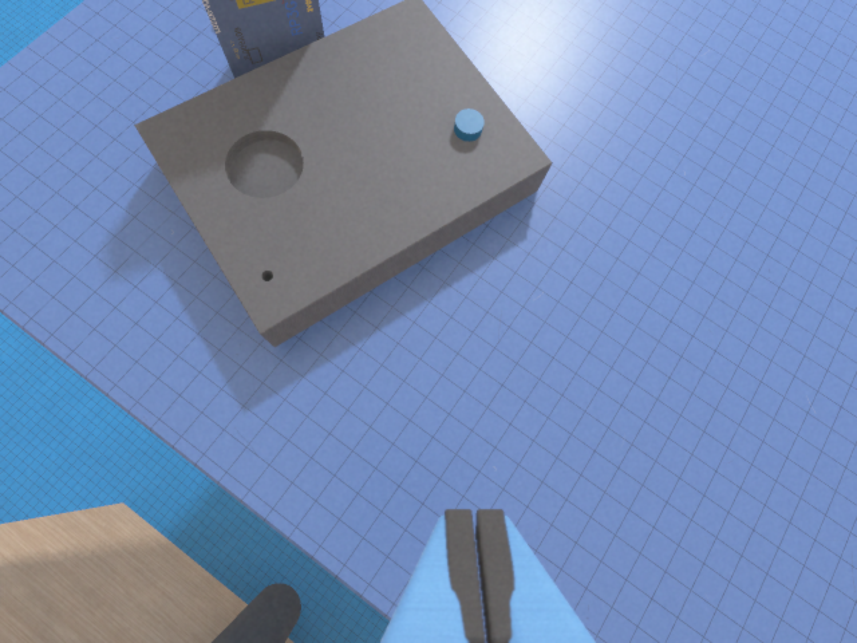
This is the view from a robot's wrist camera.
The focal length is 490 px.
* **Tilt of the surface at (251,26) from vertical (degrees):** 0
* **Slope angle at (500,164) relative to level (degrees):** 0
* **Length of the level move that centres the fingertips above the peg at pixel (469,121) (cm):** 21.1
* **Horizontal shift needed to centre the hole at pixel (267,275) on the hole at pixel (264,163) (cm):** 7.0
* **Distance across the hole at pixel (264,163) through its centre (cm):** 4.5
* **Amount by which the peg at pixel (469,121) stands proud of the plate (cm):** 0.8
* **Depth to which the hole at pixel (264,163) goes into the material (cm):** 0.9
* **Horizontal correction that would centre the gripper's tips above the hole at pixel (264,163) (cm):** 20.5
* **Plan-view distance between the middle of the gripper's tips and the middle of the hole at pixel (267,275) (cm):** 14.2
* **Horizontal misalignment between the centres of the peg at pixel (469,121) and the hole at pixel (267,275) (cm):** 15.1
